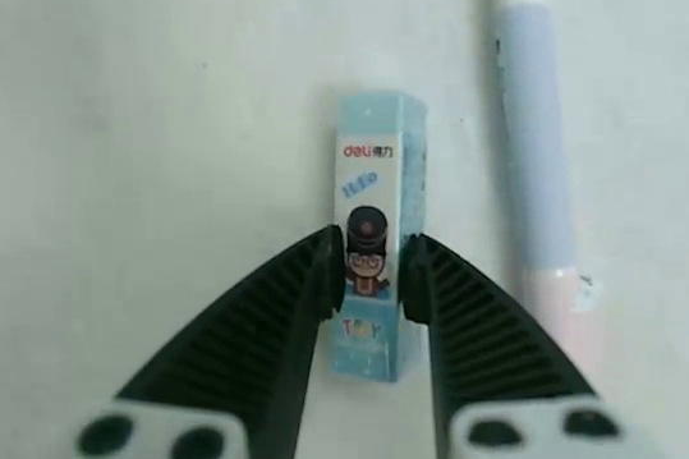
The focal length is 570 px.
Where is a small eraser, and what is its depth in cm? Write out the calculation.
Position in the image: (382, 124)
Endpoints: (375, 379), (382, 91)
Span in the image = sqrt((382 - 375)^2 + (379 - 91)^2) = 288 px
Real span ≈ 6.7 cm
Depth = focal length * real span / span in the image = 570 * 6.7 / 288 = 13.3 cm
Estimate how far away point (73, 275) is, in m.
0.16
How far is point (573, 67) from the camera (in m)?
0.15
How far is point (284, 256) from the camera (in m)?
0.12
